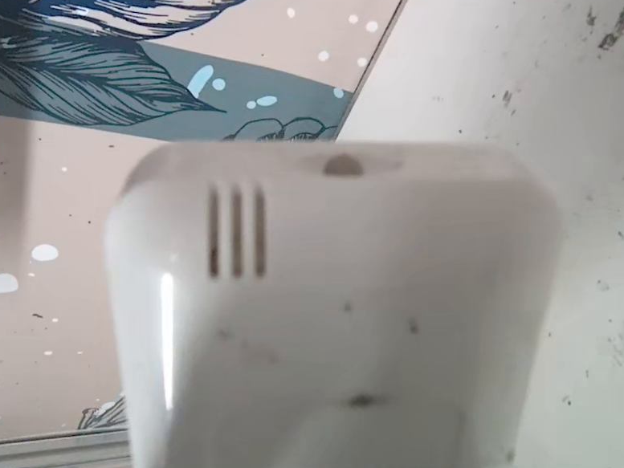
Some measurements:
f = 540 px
### Looking at this photo, is the surface at x=51, y=105 or the surface at x=316, y=418 farther from where the picture was taken?
the surface at x=51, y=105

### Does the surface at x=95, y=330 appear closer to the camera than the surface at x=430, y=5 in this picture?
no

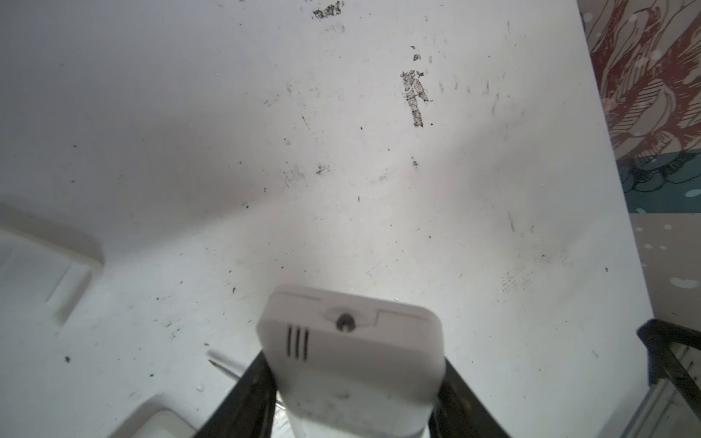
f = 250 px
### Looking at this photo, is the surface at x=384, y=129 or the surface at x=126, y=244 farther from where the picture was taken?
the surface at x=384, y=129

### Does the surface at x=485, y=131 appear closer to the camera than the surface at x=405, y=102 in this picture?
no

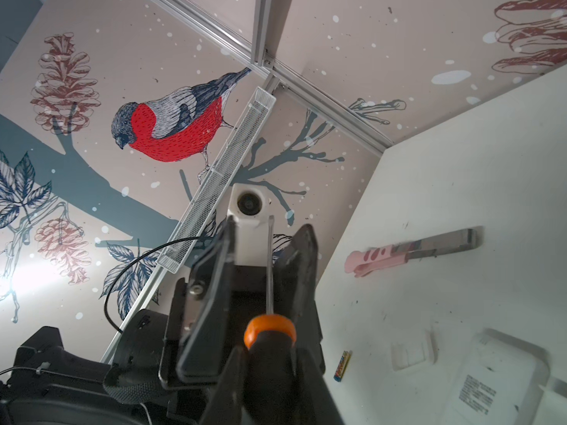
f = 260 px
### Looking at this photo, is the surface at x=244, y=114 or the surface at x=524, y=166 farther from where the picture was taken?
the surface at x=244, y=114

### Does the surface at x=500, y=388 appear closer to the camera than the surface at x=549, y=59 in this picture?
yes

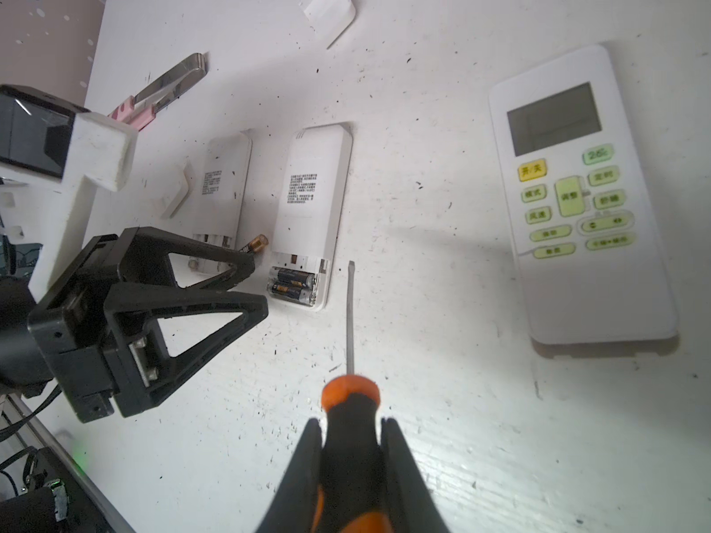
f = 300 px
### Looking at this photo, is the surface at x=103, y=495 or the surface at x=658, y=247 farther from where the picture was taken?
the surface at x=103, y=495

### Does the surface at x=668, y=353 appear closer to the camera than the surface at x=174, y=412 in this picture?
yes

